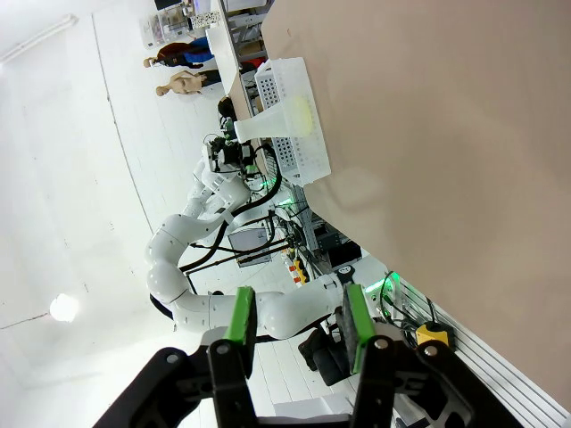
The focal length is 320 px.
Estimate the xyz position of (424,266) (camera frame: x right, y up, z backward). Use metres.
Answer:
(0.204, -0.069, -0.451)

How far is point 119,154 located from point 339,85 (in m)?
4.518

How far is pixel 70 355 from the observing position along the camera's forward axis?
12.271ft

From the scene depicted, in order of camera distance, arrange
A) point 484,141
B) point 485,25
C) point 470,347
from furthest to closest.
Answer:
point 470,347 > point 484,141 > point 485,25

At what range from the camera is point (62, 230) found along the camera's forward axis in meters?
4.014

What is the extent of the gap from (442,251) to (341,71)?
329 mm

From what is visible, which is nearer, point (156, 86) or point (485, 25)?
point (485, 25)

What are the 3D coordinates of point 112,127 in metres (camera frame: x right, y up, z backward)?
(-2.529, 1.351, -4.078)

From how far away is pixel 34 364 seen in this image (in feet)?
11.303

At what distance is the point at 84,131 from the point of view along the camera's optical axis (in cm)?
391.6

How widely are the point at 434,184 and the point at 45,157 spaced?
5.092 meters

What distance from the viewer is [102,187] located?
13.706ft

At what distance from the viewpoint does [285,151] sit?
863 millimetres

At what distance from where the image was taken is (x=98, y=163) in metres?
4.092

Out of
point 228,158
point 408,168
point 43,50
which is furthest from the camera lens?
point 43,50

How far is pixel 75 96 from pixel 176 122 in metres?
1.643

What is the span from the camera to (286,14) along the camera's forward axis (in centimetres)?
62.0

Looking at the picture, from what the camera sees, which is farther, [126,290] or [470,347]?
[126,290]

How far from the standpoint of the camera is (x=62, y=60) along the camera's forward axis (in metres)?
3.532

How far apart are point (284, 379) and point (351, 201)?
3045 mm

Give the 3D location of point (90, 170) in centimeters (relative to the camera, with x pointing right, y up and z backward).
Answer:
(-286.5, 72.1, -406.3)

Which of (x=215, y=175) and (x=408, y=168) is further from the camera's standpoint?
(x=215, y=175)

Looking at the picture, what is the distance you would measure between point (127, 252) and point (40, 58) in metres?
3.383
